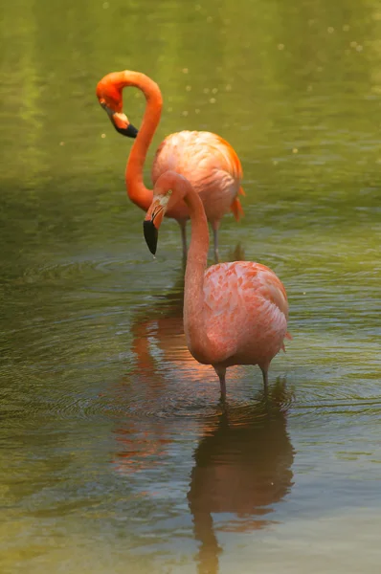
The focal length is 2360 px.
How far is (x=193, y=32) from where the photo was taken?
4581 cm

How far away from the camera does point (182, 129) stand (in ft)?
93.2

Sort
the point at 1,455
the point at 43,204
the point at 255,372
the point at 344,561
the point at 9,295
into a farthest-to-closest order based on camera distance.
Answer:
the point at 43,204 > the point at 9,295 > the point at 255,372 > the point at 1,455 > the point at 344,561

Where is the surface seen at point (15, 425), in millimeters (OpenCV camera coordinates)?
(-905, 717, 12250)

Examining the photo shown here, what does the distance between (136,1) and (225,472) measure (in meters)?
45.8

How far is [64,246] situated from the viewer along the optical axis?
20.0 m

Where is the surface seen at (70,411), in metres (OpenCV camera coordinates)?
(-0.64, 0.66, 12.55)

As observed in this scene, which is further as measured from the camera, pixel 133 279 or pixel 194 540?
pixel 133 279

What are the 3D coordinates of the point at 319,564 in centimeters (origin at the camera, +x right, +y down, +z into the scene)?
(50, 107, 909)

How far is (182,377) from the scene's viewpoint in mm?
13492

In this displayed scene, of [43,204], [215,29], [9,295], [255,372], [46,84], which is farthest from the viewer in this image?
[215,29]

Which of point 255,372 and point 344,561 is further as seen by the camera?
point 255,372

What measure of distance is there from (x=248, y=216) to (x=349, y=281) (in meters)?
4.25

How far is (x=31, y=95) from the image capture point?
114 ft

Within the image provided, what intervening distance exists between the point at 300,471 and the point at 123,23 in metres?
38.5

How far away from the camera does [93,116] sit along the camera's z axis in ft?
103

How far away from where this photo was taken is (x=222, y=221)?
71.1 ft

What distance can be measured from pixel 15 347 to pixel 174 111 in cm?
1666

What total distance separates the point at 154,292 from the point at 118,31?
30403 millimetres

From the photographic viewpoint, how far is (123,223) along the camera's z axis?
21312 mm

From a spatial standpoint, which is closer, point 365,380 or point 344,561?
point 344,561

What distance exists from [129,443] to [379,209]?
987cm

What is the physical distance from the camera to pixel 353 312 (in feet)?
51.2
